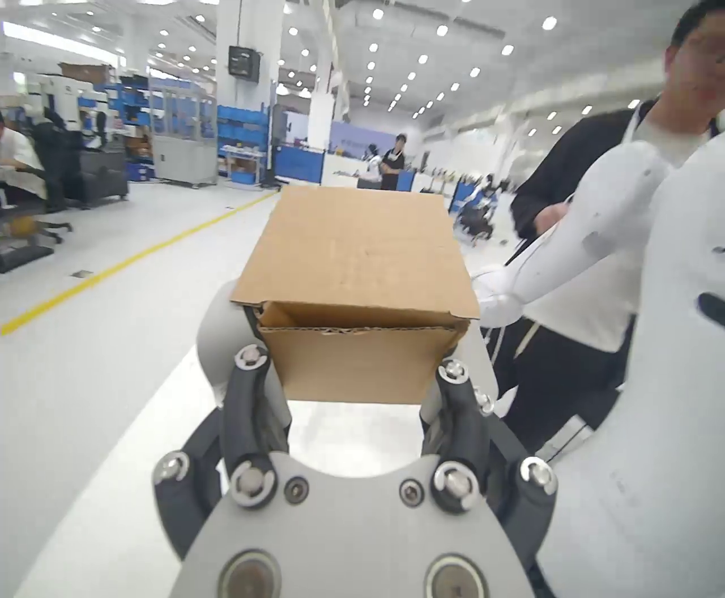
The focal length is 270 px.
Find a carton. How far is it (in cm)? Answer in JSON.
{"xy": [357, 273], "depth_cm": 10.0}
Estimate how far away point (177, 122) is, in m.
4.83
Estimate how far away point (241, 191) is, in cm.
583.1
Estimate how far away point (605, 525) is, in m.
0.28
